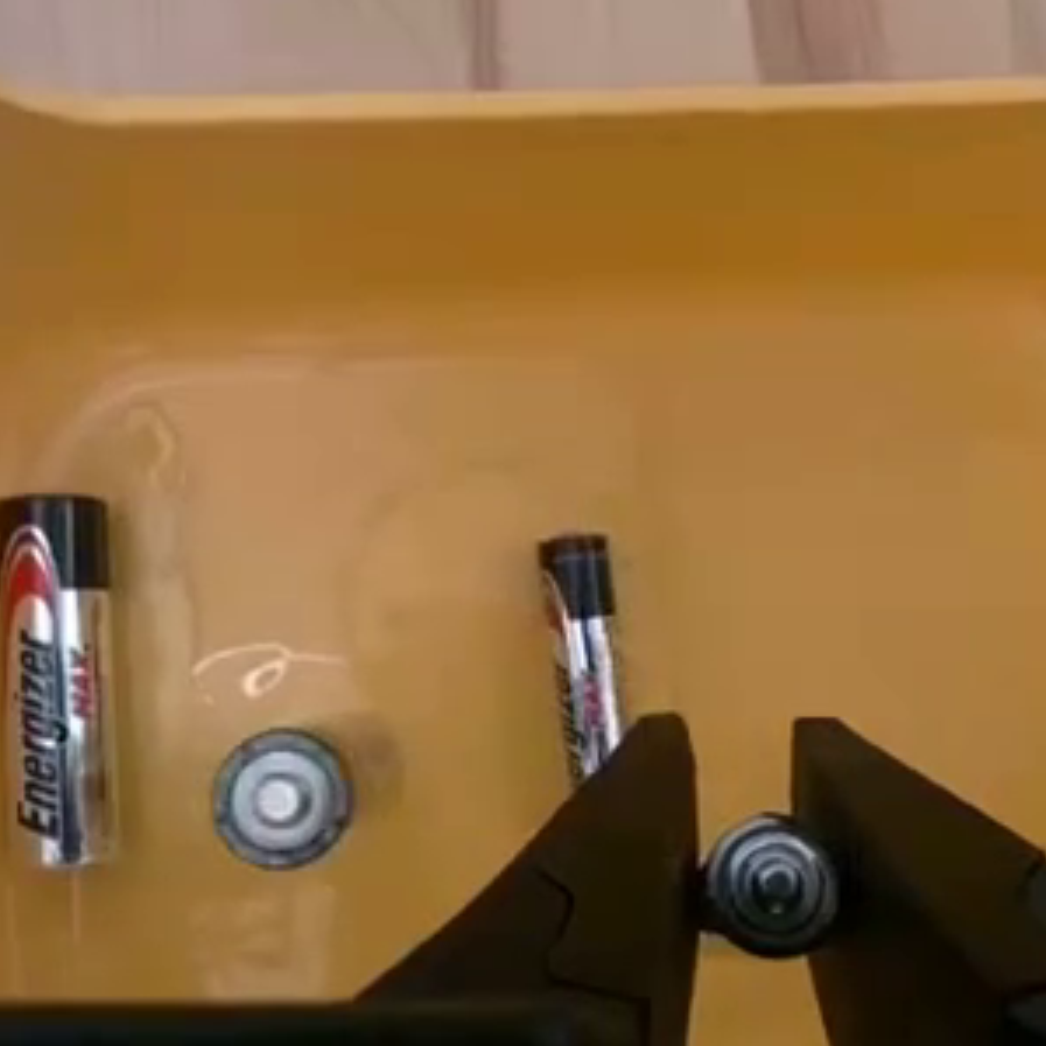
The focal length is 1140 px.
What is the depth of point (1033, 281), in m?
0.182
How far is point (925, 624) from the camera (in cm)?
18.1
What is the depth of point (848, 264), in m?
0.175
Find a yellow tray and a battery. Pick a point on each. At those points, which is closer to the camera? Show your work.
Yellow tray: pixel (988, 365), depth ≈ 18.6 cm
Battery: pixel (54, 550), depth ≈ 15.1 cm
Compare the depths: 15.1 < 18.6
Answer: battery
